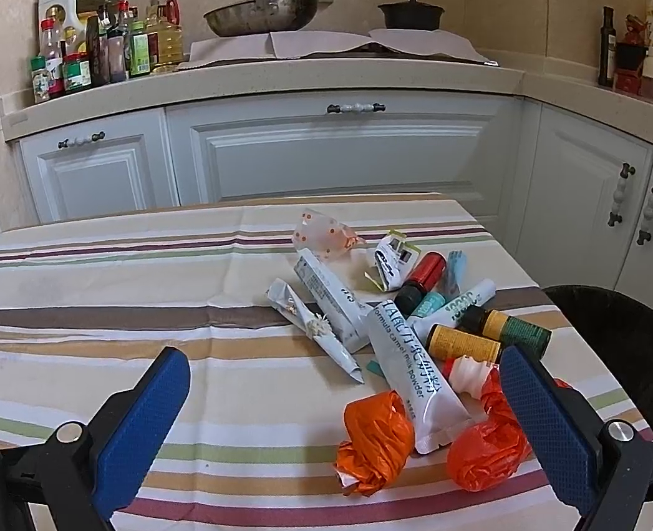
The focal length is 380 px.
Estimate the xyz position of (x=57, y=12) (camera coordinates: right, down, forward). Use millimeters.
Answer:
(-676, -603, 606)

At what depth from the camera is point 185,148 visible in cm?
72.6

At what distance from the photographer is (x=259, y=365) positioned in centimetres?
26.2

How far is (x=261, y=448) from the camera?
20.4 centimetres

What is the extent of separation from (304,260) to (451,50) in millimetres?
700

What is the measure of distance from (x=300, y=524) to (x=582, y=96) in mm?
763

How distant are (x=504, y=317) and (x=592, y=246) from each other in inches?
20.98

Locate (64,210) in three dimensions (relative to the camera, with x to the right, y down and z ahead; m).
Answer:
(-0.613, -0.118, 0.734)

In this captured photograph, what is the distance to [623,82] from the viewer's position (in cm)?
74.7

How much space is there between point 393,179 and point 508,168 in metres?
0.304

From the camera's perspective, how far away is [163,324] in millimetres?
298

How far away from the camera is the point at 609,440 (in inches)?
2.39

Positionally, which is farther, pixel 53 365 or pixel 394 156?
pixel 394 156

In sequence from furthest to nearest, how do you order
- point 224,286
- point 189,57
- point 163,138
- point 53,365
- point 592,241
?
point 189,57 > point 163,138 > point 592,241 > point 224,286 > point 53,365

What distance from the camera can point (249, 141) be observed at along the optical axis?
2.428 ft

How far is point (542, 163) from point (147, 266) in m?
0.801

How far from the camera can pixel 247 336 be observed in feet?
0.948

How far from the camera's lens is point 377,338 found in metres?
0.251

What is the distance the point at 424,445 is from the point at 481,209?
32.15 inches

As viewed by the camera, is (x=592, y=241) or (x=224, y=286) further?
(x=592, y=241)

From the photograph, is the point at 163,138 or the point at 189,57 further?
the point at 189,57

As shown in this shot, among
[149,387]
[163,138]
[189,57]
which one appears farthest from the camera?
[189,57]

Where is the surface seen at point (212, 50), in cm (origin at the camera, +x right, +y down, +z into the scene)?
(-26.7, -48.9, 75.4)
